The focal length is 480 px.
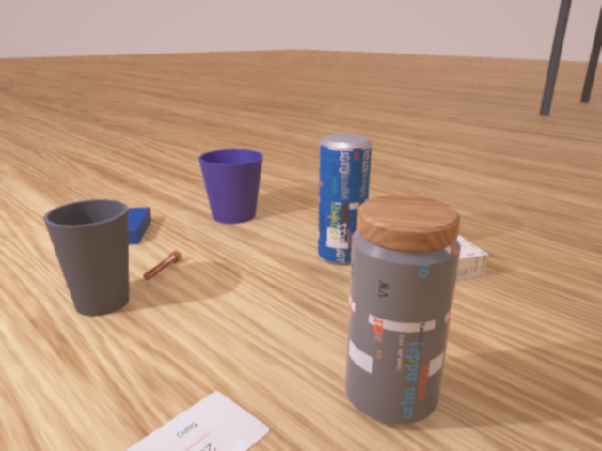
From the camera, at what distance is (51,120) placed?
132.4 centimetres

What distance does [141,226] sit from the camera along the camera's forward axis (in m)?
0.581

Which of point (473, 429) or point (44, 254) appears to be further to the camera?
point (44, 254)

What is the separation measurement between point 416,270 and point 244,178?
37.5cm

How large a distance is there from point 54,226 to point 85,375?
121 millimetres

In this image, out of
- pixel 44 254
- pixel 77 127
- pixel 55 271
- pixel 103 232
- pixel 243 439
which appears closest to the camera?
pixel 243 439

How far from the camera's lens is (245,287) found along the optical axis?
47.4cm

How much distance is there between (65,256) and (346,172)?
26.5cm

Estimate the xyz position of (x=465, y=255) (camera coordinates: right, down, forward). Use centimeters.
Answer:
(16.6, 3.0, 48.4)

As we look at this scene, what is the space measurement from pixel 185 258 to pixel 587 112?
1481 mm

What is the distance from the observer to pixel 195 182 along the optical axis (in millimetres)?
796

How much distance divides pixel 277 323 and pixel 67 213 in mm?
212

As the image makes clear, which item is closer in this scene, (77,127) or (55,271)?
(55,271)

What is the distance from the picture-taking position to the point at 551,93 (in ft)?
4.710

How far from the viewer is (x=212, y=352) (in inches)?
14.87

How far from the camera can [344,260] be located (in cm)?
51.2

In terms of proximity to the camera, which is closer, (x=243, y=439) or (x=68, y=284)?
(x=243, y=439)

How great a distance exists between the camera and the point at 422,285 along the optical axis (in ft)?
0.868

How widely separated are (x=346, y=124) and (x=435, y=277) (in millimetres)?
1076

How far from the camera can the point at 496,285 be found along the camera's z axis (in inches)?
18.92

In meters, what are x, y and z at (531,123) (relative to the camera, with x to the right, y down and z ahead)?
(0.639, -0.282, 1.324)

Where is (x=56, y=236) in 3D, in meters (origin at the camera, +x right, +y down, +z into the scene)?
(-0.198, 0.009, 0.389)

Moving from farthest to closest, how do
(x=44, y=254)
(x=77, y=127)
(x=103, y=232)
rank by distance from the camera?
1. (x=77, y=127)
2. (x=44, y=254)
3. (x=103, y=232)
